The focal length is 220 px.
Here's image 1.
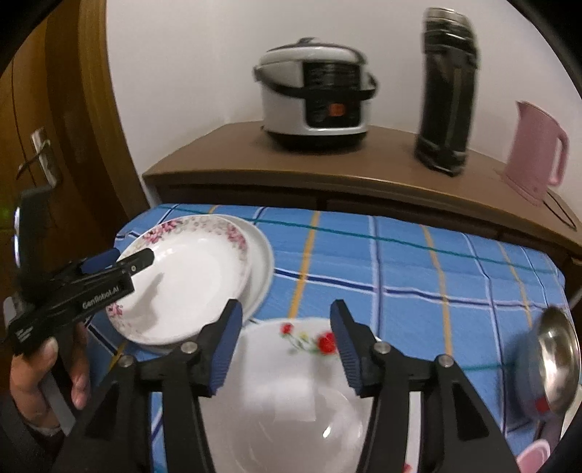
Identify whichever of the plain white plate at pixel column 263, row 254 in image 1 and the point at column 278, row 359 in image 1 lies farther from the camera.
The plain white plate at pixel column 263, row 254 in image 1.

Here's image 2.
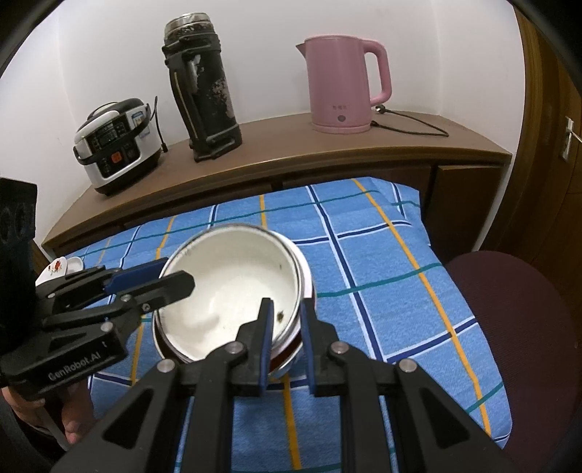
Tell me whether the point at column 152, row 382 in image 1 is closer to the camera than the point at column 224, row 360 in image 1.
Yes.

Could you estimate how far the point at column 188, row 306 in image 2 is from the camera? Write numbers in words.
Sixteen centimetres.

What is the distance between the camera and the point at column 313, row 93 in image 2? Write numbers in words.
Forty-one centimetres.

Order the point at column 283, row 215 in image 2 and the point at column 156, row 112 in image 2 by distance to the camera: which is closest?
The point at column 283, row 215 in image 2.

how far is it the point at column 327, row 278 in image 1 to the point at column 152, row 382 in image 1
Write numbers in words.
Nineteen centimetres.

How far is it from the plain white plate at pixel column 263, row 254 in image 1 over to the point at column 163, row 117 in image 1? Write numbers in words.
Forty-three centimetres.

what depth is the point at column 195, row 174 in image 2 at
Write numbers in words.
Thirty-seven centimetres.

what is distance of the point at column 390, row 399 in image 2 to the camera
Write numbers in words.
Six centimetres.

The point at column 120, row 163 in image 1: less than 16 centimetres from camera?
No.

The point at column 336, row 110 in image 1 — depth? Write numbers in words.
Thirty centimetres.

